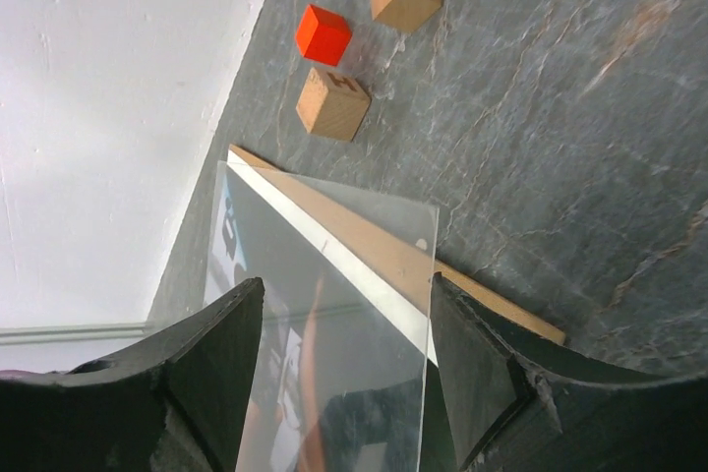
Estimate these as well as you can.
- How close are the fingertips to the pane, distance-wise, in centimeters?
- 14.1 centimeters
